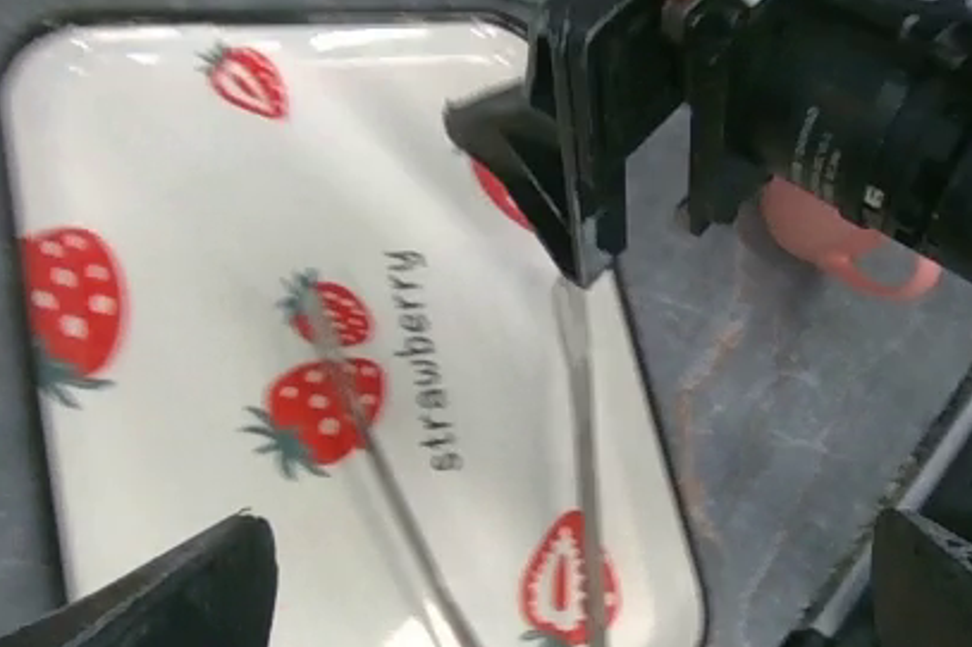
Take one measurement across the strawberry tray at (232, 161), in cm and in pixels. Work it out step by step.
Real size ~ 22.6 cm
Opposite edges: (44, 433), (565, 364)
Size in pixels = sqrt((565 - 44)**2 + (433 - 364)**2) = 526 px
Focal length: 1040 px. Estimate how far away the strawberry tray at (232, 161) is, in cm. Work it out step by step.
Depth = focal length * real size / size in pixels = 1040 * 22.6 / 526 = 44.7 cm
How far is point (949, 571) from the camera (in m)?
0.117
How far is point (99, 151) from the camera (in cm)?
45.2
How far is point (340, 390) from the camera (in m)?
0.458
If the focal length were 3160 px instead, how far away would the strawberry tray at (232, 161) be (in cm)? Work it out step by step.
Depth = focal length * real size / size in pixels = 3160 * 22.6 / 526 = 135.8 cm
